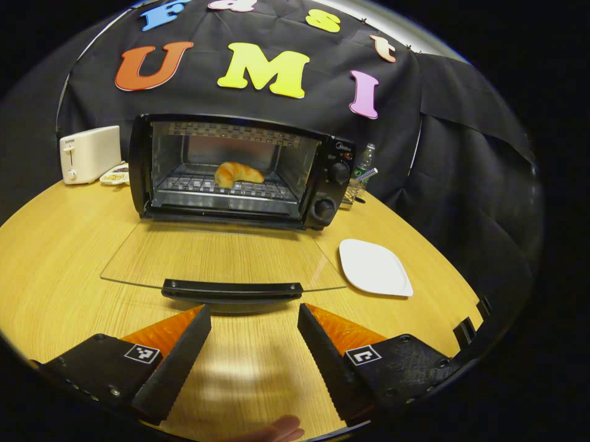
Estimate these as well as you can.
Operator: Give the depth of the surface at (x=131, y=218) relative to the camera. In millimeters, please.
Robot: 242 mm
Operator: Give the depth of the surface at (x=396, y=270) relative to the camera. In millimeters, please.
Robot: 303 mm
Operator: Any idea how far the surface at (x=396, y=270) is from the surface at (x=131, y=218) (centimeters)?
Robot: 46.3 cm
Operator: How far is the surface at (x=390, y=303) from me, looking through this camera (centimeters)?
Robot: 24.0 cm
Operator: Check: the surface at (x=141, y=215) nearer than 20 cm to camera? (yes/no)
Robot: no
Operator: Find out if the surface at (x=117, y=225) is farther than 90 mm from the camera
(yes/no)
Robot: yes
